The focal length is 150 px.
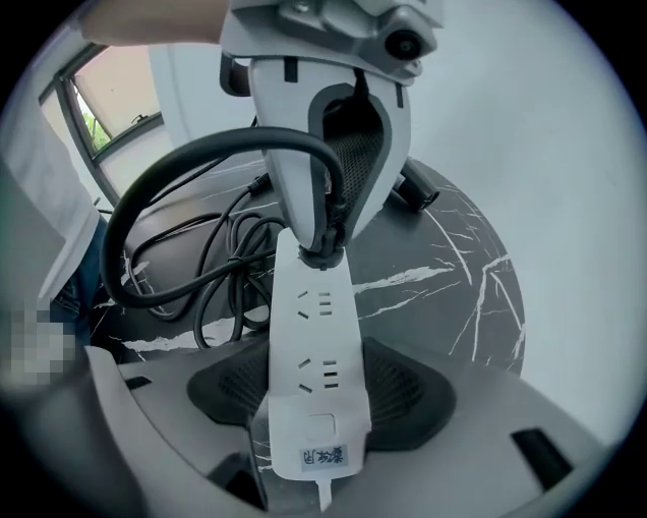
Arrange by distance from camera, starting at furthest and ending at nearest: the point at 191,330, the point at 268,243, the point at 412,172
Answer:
the point at 412,172
the point at 268,243
the point at 191,330

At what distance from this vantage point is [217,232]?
0.150 m

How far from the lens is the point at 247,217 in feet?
0.544

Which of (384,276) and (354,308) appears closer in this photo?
(354,308)

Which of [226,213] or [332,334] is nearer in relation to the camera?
[332,334]

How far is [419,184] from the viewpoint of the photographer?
0.589ft

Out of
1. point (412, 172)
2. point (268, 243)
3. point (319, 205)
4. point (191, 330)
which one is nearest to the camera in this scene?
point (319, 205)

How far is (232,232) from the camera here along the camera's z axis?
14.9 centimetres

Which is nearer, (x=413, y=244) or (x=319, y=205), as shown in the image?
(x=319, y=205)

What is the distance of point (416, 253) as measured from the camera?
162mm

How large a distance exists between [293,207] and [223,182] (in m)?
0.240

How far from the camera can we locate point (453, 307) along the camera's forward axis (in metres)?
0.127

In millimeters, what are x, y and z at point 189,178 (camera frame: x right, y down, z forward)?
(-271, -164, 231)

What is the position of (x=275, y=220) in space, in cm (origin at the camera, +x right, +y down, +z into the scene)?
(-5.1, -4.1, 15.6)

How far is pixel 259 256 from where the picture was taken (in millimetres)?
130

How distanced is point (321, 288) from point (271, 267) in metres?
0.061

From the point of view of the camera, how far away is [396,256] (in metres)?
0.156

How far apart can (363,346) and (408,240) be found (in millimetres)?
141

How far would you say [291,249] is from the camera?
0.114 metres

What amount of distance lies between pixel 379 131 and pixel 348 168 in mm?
28

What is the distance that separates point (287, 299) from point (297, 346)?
3.0 cm

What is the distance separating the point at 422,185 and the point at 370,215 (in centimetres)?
15.5

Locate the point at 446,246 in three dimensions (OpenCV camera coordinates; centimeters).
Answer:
(16.5, -1.7, 17.5)
